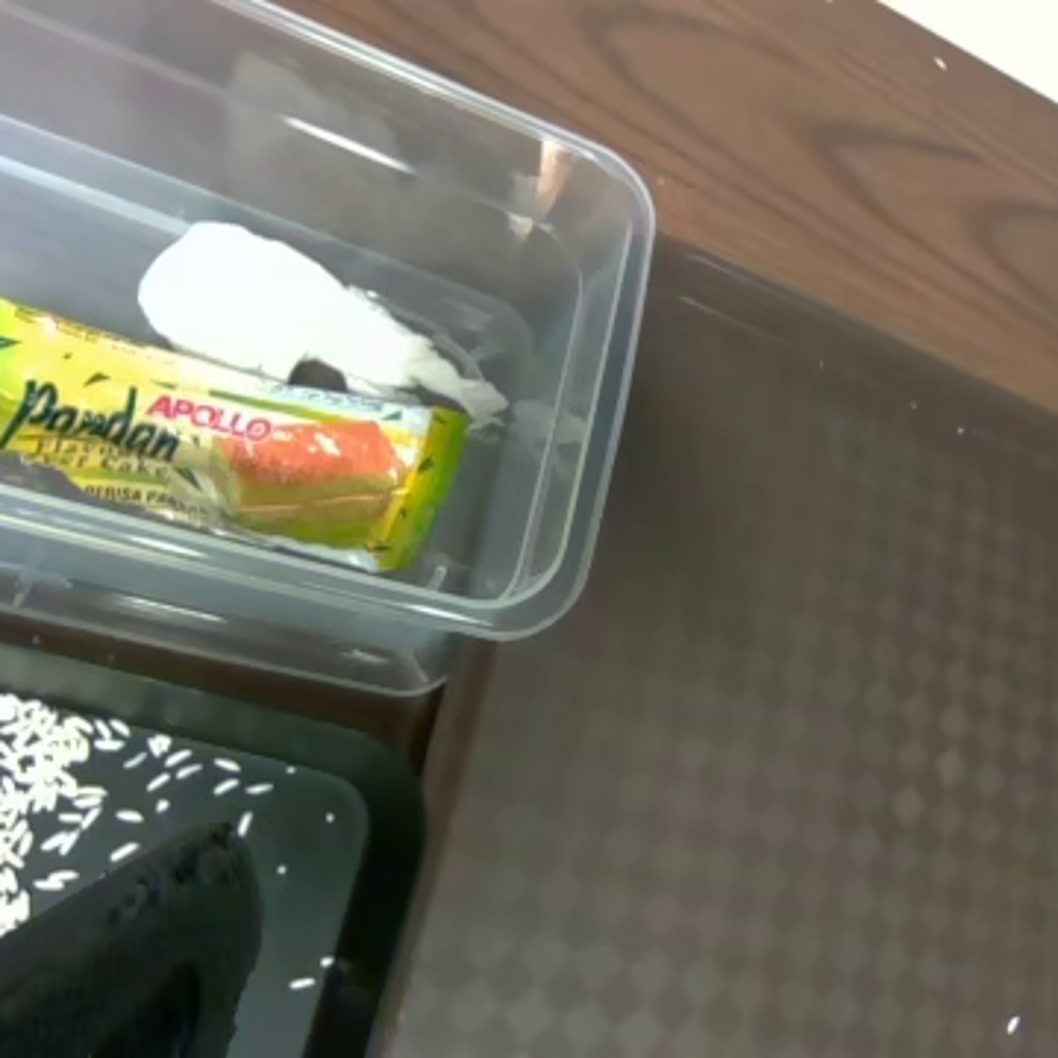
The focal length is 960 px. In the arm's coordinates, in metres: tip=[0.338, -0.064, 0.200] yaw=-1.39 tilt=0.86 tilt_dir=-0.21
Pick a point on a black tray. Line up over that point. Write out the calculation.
Black tray: at (345, 853)
Going straight down, the gripper lands at: (363, 848)
Error right in the image ≈ -0.004 m
Error up in the image ≈ -0.002 m
Image right, in the arm's axes = (cos(yaw), sin(yaw)) = (cos(-1.39), sin(-1.39)) = (0.180, -0.984)
Image up, in the arm's axes = (-sin(yaw), cos(yaw)) = (0.984, 0.180)
Move = error right × image right + error up × image up = -0.004 × (0.180, -0.984) + (-0.002) × (0.984, 0.180) = (-0.003, 0.004) m
New position = tip + move = (0.338, -0.064) + (-0.003, 0.004) = (0.335, -0.060) m
Length of the move = √((-0.003)² + 0.004²) = 0.005 m
Lined up before the move (within 0.02 m)? 0.005 < 0.02, so yes
